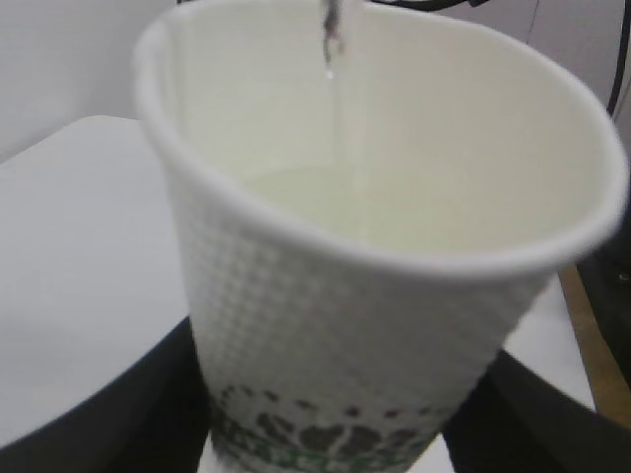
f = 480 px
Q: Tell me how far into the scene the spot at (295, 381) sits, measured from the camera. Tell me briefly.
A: Relative to the camera, the spot at (295, 381) sits at a depth of 70 millimetres.
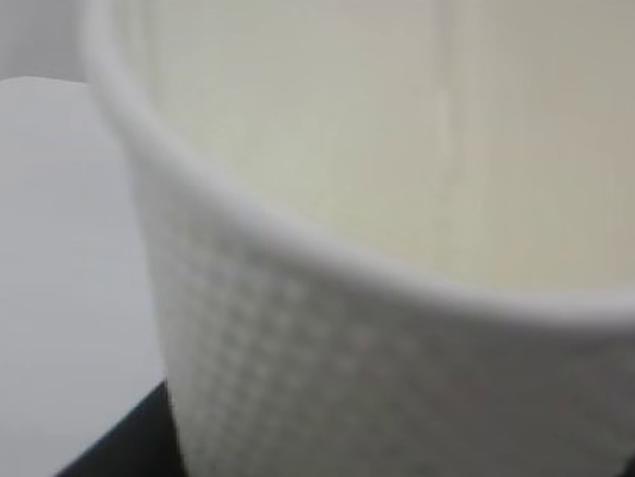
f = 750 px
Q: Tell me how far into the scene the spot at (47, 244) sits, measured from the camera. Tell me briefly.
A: Relative to the camera, the spot at (47, 244) sits at a depth of 455 millimetres.
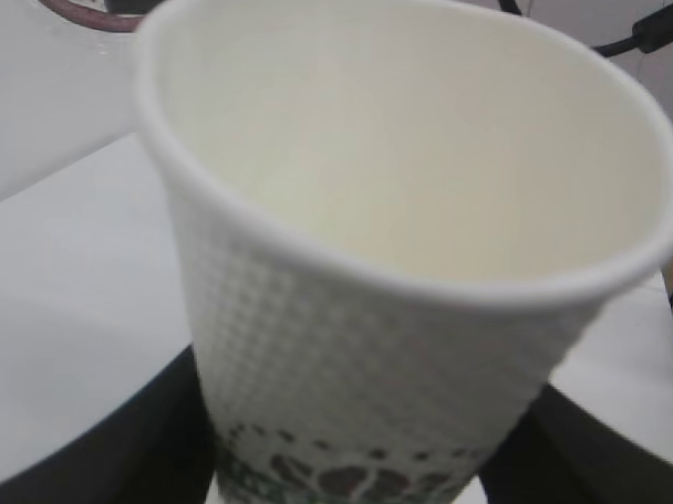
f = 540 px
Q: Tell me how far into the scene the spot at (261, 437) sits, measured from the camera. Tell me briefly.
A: Relative to the camera, the spot at (261, 437) sits at a depth of 79 millimetres.
